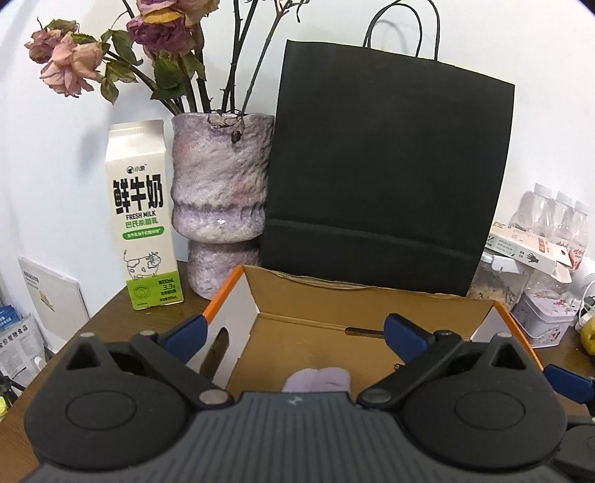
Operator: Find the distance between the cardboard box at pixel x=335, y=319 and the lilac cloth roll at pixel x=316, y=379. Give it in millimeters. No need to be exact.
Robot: ~121 mm
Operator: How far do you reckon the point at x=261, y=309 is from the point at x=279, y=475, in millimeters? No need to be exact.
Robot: ~305 mm
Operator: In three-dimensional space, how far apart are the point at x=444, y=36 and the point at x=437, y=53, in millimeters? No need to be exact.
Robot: ~38 mm
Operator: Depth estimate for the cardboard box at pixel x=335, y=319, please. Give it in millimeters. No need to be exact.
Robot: ~326 mm
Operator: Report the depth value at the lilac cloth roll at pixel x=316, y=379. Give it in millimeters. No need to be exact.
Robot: ~211 mm
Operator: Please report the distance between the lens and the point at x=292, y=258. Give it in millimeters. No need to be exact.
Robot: ~315 mm
